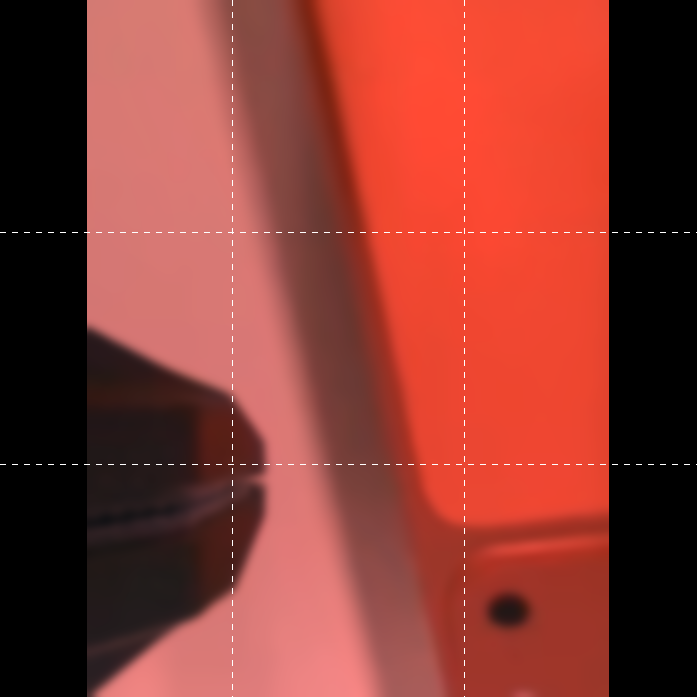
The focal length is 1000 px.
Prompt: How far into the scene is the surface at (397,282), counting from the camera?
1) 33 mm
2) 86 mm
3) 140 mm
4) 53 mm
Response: 3) 140 mm

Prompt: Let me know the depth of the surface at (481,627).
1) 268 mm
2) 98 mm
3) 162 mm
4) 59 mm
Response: 3) 162 mm

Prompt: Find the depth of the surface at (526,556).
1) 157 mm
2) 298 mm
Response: 1) 157 mm

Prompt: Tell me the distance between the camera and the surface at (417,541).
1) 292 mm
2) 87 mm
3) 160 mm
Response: 3) 160 mm

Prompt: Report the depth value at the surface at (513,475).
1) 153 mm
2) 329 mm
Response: 1) 153 mm

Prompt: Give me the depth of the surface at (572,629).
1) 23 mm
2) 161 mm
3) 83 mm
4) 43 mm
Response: 2) 161 mm

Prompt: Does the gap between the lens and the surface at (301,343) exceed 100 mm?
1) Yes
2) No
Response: 1) Yes

